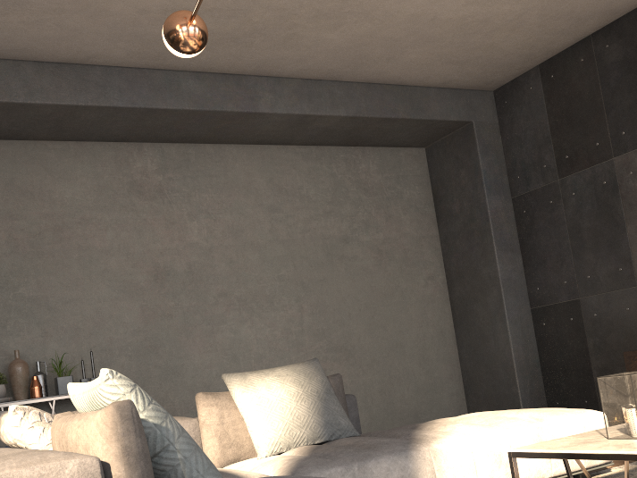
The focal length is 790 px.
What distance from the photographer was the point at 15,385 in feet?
17.7

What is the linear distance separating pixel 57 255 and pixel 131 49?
5.33 feet

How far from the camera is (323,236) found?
7.06 metres

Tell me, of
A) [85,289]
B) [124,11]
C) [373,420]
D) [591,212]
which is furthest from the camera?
[373,420]

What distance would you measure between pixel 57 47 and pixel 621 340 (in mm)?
4672

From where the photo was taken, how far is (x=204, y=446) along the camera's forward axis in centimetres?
360

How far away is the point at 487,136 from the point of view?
23.8 ft

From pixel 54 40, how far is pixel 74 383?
3385 millimetres

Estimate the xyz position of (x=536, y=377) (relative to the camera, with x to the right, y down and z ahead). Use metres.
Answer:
(1.93, 1.22, 6.90)

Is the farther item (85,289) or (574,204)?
(574,204)

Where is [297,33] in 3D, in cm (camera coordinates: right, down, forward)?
(-14, -142, 561)

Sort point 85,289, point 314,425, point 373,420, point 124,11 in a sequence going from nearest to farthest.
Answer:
point 314,425 → point 124,11 → point 85,289 → point 373,420

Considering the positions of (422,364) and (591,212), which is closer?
(591,212)

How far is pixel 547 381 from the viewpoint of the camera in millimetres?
6882

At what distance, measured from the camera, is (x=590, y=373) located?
646cm

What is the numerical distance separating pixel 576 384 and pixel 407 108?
275cm

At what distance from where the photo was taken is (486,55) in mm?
6526

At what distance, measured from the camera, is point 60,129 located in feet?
19.4

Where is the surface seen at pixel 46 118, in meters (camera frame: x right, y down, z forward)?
(-1.91, -0.84, 5.64)

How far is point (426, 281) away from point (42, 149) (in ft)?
11.8

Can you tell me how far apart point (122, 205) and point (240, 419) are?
10.0 feet

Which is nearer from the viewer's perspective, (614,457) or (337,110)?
(614,457)

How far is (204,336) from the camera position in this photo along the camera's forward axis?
20.7ft
